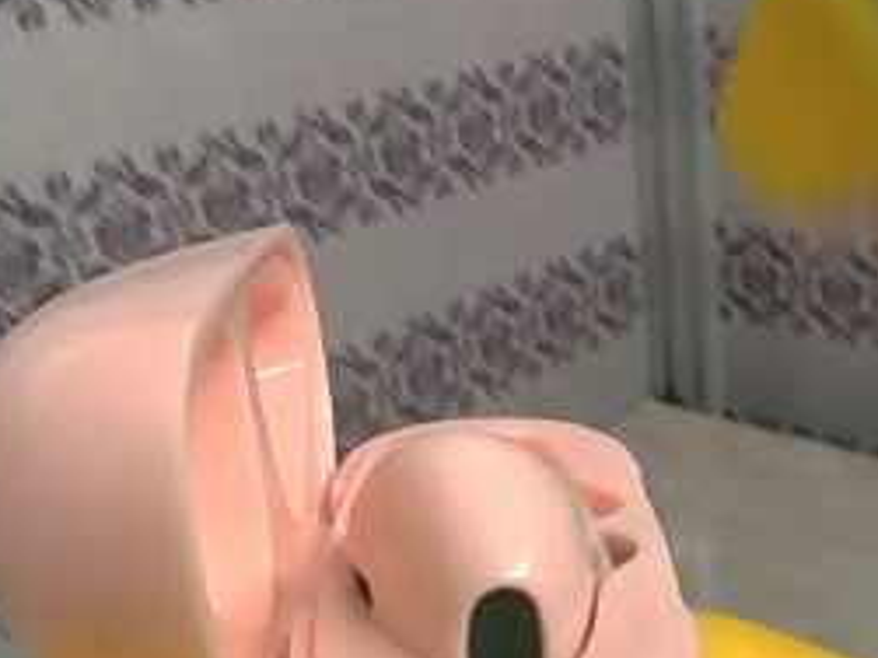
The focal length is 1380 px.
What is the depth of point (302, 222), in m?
0.724
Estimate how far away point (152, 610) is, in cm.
6.4
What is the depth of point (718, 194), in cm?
91.9
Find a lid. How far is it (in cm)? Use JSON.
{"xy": [152, 418], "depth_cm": 6.4}
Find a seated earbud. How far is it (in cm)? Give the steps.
Position in the image: (470, 547)
Endpoints: (348, 524), (596, 586)
Apparent size = sqrt((596 - 348)**2 + (586 - 524)**2) = 256 px
Real size ~ 1.3 cm
Distance = focal length * real size / apparent size = 1380 * 1.3 / 256 = 7.0 cm
